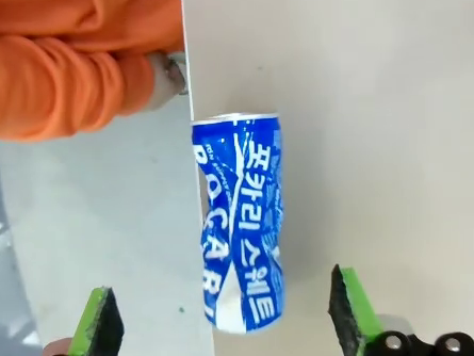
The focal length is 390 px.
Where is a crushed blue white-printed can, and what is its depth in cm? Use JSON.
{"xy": [239, 237], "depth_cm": 21.2}
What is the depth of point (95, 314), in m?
0.118
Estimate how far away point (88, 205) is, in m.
1.300
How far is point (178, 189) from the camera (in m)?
1.202
